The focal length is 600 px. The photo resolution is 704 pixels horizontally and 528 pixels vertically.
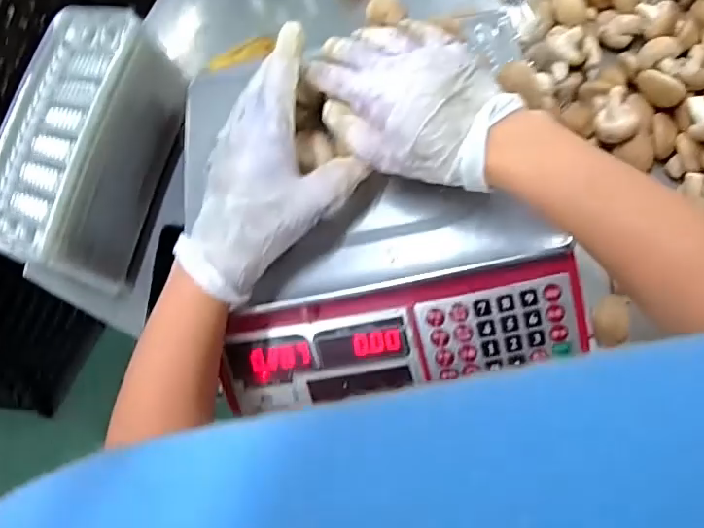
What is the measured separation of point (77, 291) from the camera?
1.948 feet

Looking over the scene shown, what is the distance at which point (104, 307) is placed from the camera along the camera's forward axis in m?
0.600

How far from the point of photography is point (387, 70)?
1.231 ft

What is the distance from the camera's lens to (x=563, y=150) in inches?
12.95

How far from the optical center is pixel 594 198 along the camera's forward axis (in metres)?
0.320

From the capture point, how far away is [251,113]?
400 millimetres

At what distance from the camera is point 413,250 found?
43.5 centimetres

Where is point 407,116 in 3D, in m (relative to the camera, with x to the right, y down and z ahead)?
(0.034, -0.092, 0.365)

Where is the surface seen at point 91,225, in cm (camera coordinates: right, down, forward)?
(-24.3, -2.6, 51.8)

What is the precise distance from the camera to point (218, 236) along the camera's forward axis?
0.383 m

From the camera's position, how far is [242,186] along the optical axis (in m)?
0.391
